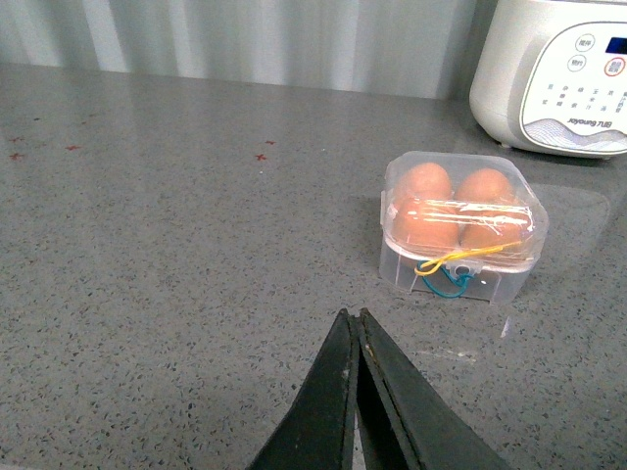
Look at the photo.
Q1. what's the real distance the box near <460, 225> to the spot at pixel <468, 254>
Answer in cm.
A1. 1.9 cm

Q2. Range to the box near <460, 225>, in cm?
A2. 24.3 cm

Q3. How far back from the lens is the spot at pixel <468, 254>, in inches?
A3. 9.3 in

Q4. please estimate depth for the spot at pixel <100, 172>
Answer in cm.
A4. 38.6 cm

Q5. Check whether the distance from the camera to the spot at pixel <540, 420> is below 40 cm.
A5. yes

